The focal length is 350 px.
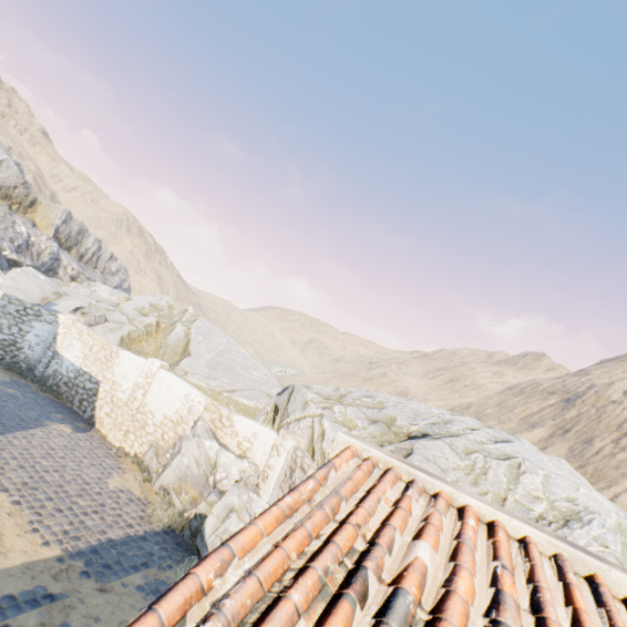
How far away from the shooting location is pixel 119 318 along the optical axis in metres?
22.2

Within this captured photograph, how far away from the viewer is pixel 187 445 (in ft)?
36.1

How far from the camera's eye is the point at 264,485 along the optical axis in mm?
10085

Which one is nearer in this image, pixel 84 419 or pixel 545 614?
pixel 545 614

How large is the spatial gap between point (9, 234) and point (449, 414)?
1270 inches

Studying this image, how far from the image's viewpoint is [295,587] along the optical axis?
1.64m

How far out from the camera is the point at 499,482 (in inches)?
434

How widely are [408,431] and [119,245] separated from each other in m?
81.4

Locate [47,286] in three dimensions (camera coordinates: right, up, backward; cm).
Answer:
(-1577, 161, -2036)

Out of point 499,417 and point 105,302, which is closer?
point 105,302

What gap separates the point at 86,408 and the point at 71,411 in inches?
22.7

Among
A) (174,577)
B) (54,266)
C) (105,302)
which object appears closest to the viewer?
(174,577)

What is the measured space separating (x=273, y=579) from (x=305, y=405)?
36.6ft

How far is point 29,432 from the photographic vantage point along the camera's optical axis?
10825mm

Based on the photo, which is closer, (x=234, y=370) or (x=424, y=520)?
(x=424, y=520)

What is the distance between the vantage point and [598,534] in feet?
32.1

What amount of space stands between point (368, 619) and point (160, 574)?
7915 mm

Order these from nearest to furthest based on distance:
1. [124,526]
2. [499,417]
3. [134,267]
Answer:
[124,526], [499,417], [134,267]

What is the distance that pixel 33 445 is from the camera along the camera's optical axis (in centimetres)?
1018

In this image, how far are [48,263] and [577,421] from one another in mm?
57124

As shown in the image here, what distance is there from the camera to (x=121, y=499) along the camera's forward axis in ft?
31.4

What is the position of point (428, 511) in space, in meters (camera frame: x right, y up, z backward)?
(0.78, -1.35, -2.50)

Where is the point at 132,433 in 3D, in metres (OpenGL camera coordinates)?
(-6.57, -4.34, -12.77)
